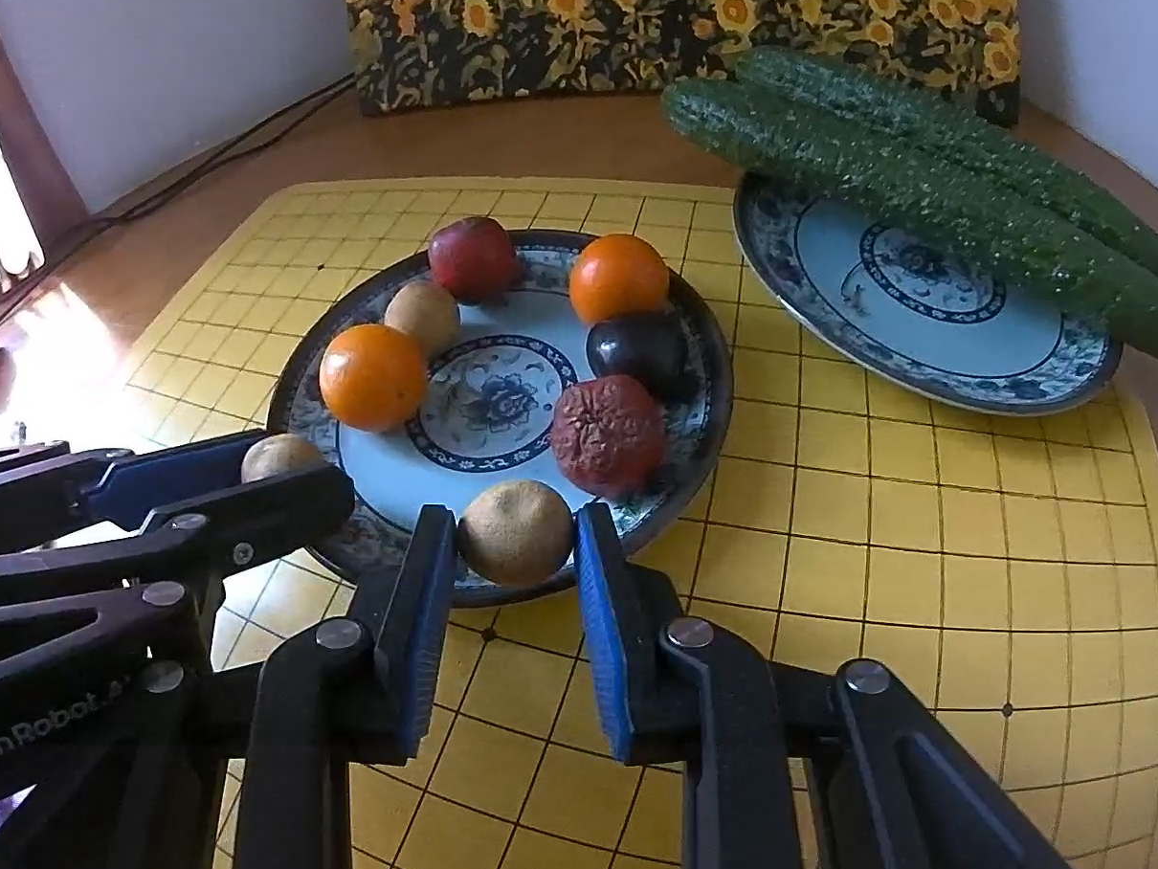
(1) With pixel x growing to the right, is the x of the wrinkled red fruit at pixel (610,424) minus the x of the orange at pixel (370,368) positive or negative?
Solution: positive
(2) If a detector's box slid from the orange at pixel (370,368) onto the wrinkled red fruit at pixel (610,424) by mistake, did it slide right or left?
Solution: right
